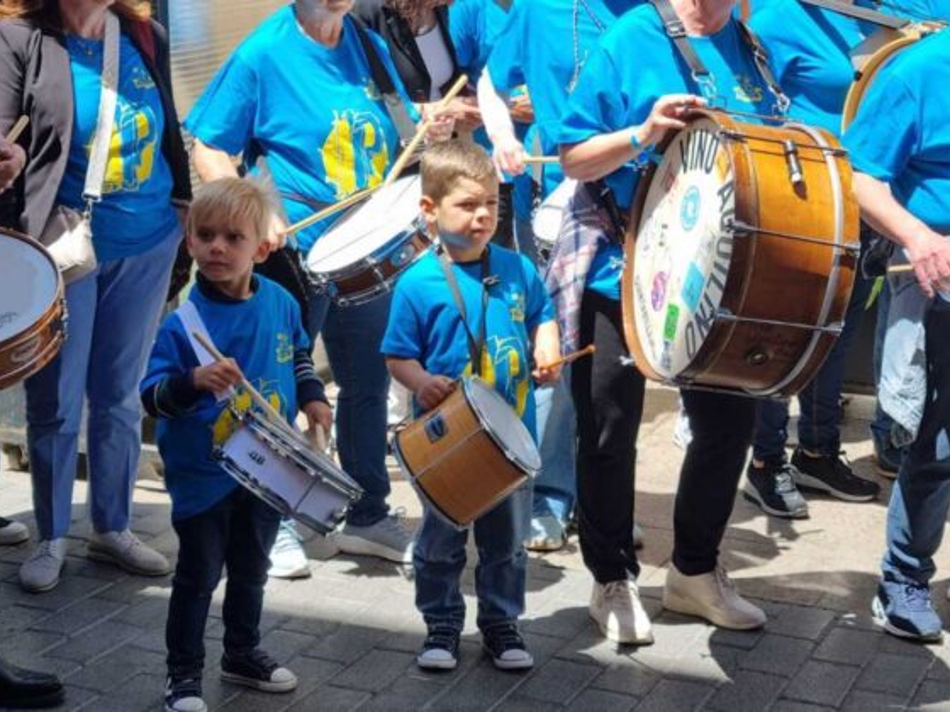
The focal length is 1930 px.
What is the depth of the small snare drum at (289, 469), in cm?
437.9
